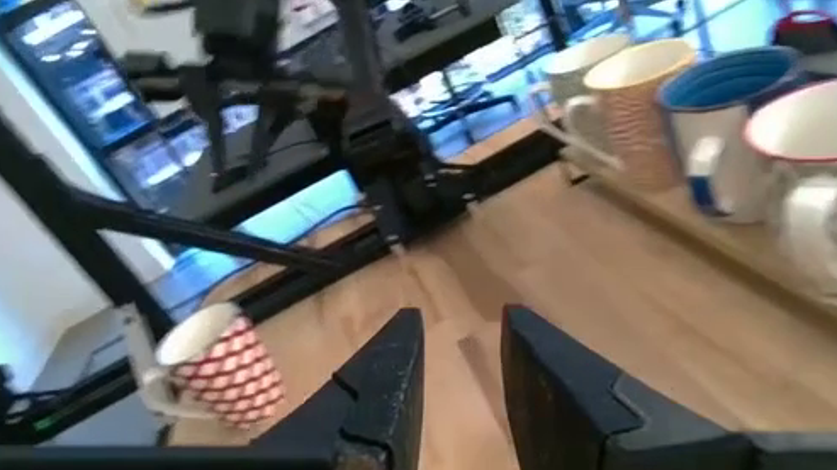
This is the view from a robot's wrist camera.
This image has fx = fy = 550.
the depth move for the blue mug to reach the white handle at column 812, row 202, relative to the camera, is closer
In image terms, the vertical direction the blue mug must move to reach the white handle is down.
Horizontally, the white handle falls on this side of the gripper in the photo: right
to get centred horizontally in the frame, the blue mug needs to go left.
